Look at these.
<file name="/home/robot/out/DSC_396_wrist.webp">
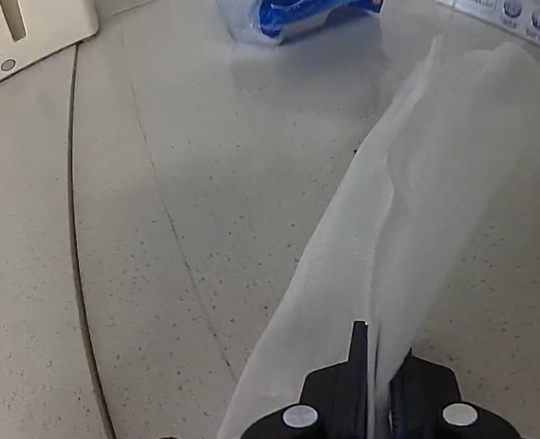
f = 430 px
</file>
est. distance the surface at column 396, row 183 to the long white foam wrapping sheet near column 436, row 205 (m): 0.02
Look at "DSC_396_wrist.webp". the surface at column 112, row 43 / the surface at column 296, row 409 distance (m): 0.41
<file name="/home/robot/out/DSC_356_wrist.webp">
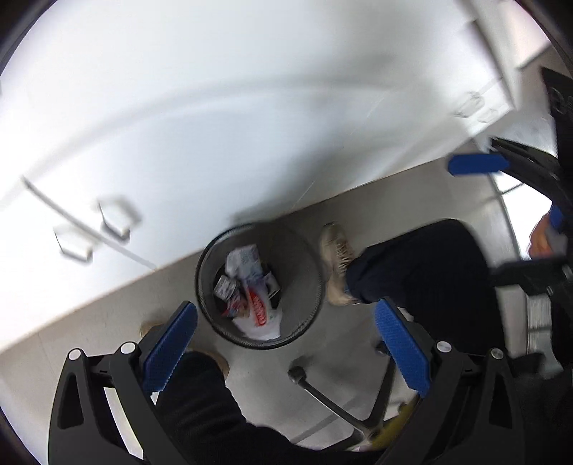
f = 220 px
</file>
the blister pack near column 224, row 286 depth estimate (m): 0.57
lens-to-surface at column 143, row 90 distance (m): 0.10
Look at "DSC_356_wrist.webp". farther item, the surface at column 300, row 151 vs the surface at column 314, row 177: surface at column 314, row 177
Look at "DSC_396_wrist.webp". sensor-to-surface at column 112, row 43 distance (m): 0.39
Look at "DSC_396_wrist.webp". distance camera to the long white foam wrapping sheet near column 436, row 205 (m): 0.18
